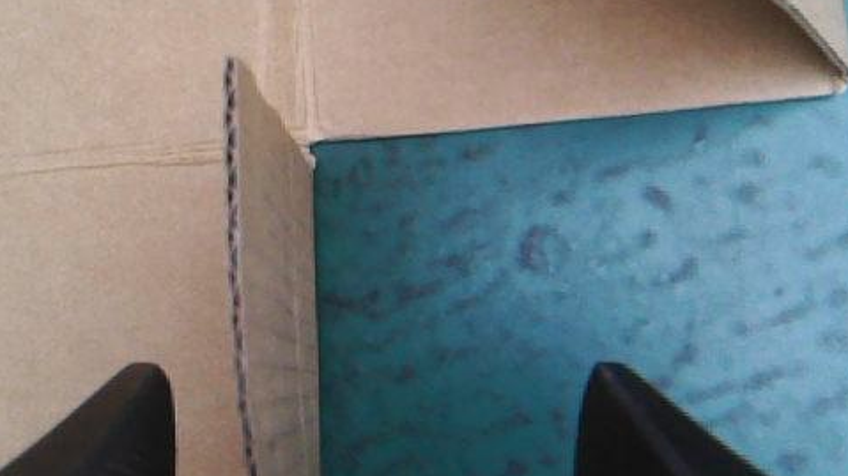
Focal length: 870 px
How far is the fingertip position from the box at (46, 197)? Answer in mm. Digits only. 102
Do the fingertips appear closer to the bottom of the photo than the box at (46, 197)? yes
